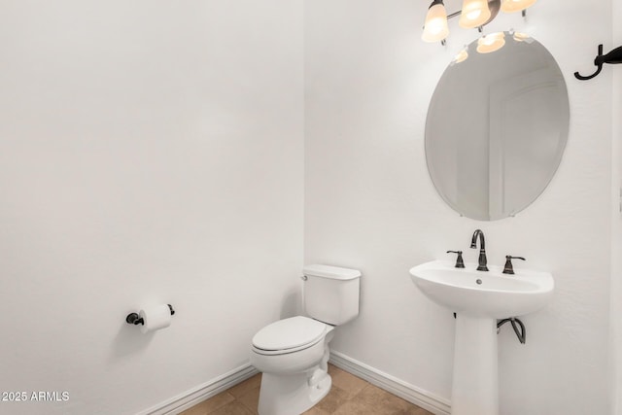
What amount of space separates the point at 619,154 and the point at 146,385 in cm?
223

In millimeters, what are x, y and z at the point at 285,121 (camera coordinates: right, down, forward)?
(-184, -611, 2059)

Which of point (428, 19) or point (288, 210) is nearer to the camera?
point (428, 19)

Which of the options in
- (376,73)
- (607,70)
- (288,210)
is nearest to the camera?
(607,70)

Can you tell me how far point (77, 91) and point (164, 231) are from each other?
0.72 m

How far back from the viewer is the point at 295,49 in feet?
6.98

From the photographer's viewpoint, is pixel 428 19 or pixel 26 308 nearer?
pixel 26 308

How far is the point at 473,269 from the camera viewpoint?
4.42ft

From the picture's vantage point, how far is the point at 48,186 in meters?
1.19

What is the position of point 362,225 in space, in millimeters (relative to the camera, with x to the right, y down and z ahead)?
(326, 118, 1841)

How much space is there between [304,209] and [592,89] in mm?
1631

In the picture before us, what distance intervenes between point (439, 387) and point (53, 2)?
2510 millimetres

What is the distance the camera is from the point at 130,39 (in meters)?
1.38

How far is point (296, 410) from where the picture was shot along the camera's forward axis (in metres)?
1.52

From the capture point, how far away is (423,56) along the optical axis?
1.56m

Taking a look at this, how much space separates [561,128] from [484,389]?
1116 millimetres

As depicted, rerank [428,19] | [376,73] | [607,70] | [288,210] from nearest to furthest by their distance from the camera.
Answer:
[607,70], [428,19], [376,73], [288,210]

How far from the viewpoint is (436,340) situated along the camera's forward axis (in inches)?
59.9

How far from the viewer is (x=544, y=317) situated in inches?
48.4

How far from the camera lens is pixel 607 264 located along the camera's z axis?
43.2 inches

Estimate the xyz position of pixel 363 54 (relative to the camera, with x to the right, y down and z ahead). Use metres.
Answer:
(0.33, -0.96, 1.82)

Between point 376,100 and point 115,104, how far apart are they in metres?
1.38

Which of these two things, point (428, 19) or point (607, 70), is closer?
point (607, 70)
